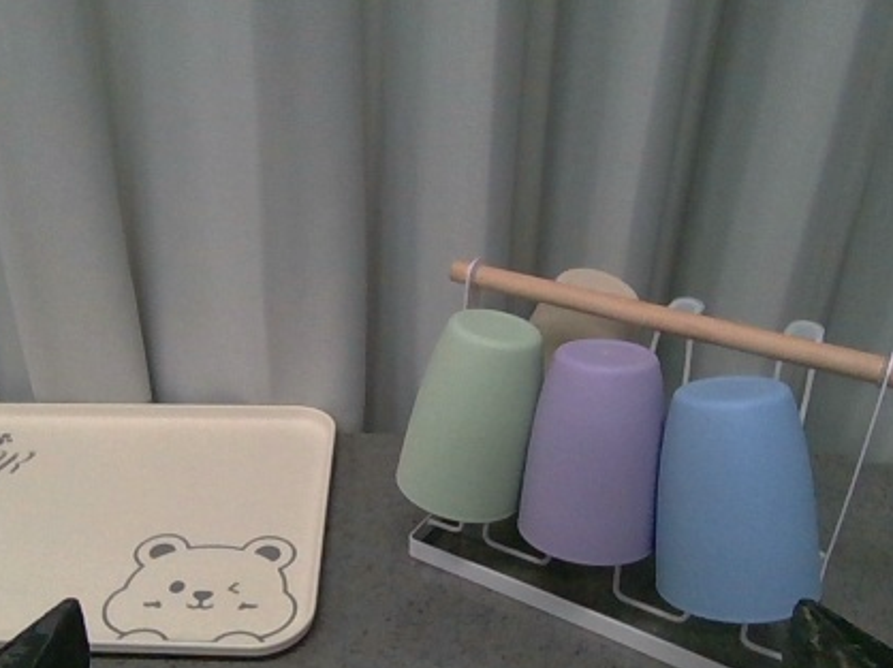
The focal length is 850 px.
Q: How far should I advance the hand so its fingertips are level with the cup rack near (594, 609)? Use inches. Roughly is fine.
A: 12 in.
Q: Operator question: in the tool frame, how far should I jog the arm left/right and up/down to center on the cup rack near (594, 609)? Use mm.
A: 134 mm right and 267 mm down.
